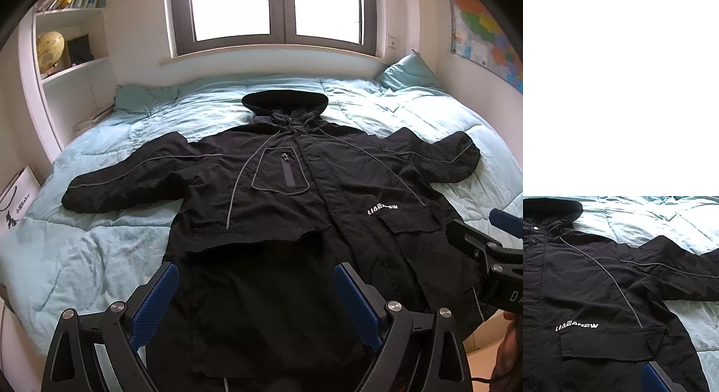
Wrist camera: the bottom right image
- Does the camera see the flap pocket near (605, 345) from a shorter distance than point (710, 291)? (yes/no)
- Yes
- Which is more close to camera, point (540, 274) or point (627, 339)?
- Point (627, 339)
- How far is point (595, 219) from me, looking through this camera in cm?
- 71.0 cm
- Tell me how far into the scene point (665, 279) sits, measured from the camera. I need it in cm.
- 46.0 cm
